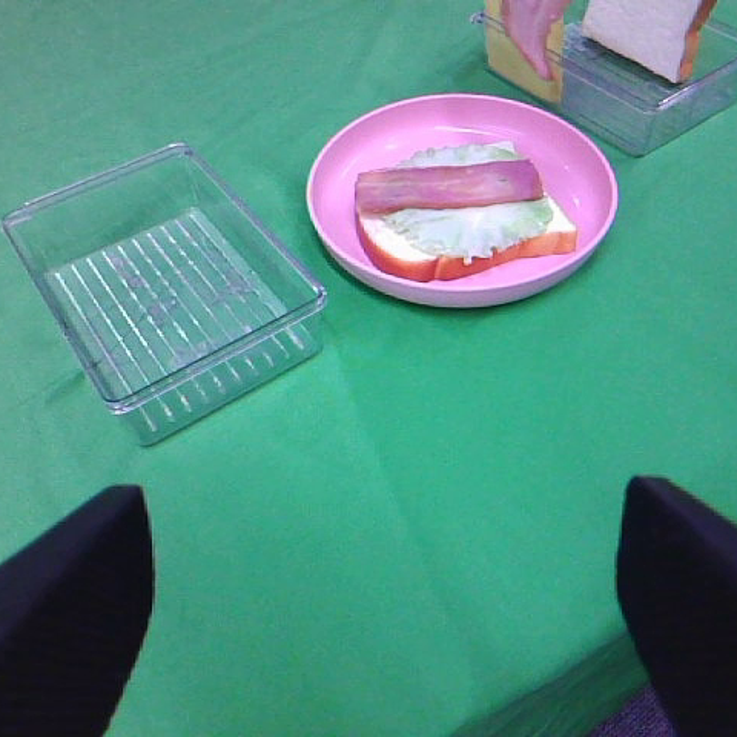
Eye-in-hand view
### How far should the hand move laterally to line up with the bacon strip located at (475, 185), in centimeters? Format: JSON Count right as positive.
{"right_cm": 6.9}

### What is the remaining forward travel for the fingers to reach the bacon strip located at (475, 185), in centimeters? Format: JSON
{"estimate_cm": 41.3}

